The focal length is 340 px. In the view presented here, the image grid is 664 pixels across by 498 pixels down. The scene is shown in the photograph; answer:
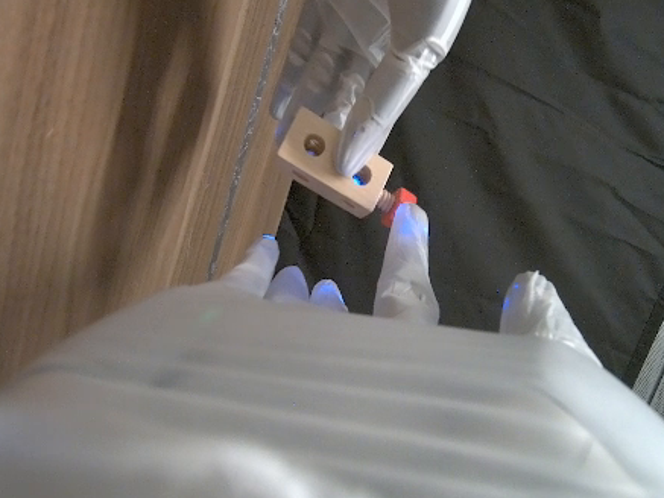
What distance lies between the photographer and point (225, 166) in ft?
1.23

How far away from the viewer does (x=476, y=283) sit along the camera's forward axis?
656 millimetres

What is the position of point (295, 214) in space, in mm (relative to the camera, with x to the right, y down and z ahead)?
(-65, -60, 664)

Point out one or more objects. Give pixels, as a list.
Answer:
- block [335, 161]
- screw [403, 201]

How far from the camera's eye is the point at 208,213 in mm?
371

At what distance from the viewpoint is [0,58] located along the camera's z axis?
6.15 inches

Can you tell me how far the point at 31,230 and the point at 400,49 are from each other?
0.20 m

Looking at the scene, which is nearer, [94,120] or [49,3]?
[49,3]

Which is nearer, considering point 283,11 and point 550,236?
point 283,11

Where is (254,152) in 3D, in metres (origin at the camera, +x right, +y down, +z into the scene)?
(-0.091, -0.109, 0.433)

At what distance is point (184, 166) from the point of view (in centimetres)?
30.4

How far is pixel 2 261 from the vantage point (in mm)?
185

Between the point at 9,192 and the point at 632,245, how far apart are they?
88.5 centimetres

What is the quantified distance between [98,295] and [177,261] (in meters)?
0.09

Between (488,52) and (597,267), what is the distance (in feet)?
1.50

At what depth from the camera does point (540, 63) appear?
600 mm

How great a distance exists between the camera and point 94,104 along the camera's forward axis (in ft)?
0.67

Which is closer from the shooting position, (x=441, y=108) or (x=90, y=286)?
(x=90, y=286)
